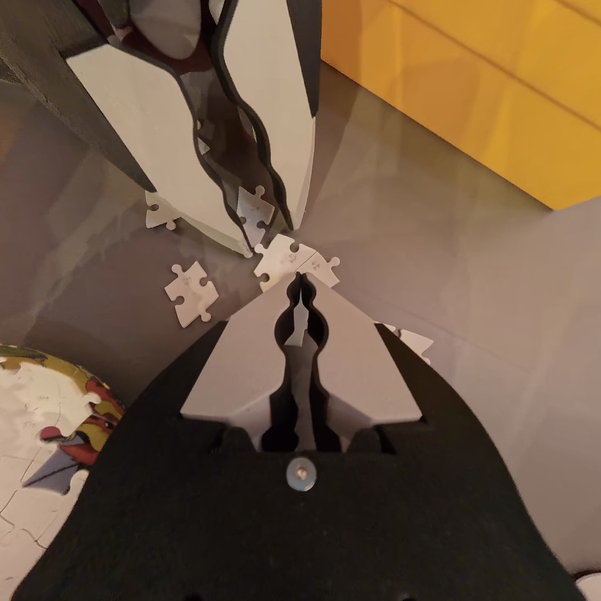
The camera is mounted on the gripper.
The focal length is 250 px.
Q1. If I'm looking through this camera, how far away is point (x=1, y=307)? Reply in plain English.
A1. 15.6 cm, roughly.

Q2. What's farther from the viewpoint: point (x=176, y=5) or point (x=285, y=213)? Reply in plain English.
A2. It would be point (x=285, y=213).

Q3. Between point (x=126, y=74) and point (x=496, y=193), which is nearer the lens? Reply in plain English.
A3. Point (x=126, y=74).

Q4. Distance of point (x=525, y=275) from the lens? Reply in plain English.
A4. Close to 15.4 cm.

Q5. What's the straight distance from point (x=1, y=307) over to point (x=525, y=275)? Reply in plain English.
A5. Around 32.3 cm.

